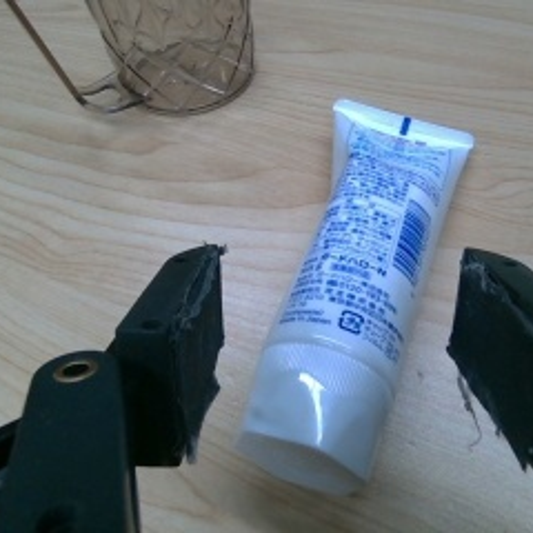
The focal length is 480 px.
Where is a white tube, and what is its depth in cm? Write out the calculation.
Position in the image: (358, 292)
Endpoints: (293, 282), (412, 317)
Size in the image = sqrt((412 - 293)^2 + (317 - 282)^2) = 124 px
True size ≈ 3.6 cm
Distance from the camera = focal length * true size / size in the image = 480 * 3.6 / 124 = 13.9 cm
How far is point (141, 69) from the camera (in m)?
0.222
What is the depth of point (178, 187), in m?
0.214
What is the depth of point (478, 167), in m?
0.208
